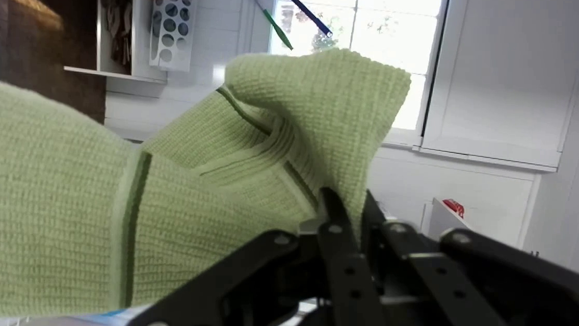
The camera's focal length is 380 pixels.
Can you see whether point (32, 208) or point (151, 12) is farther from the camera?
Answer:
point (151, 12)
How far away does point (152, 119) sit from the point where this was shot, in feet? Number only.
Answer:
5.6
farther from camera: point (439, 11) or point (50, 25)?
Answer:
point (439, 11)
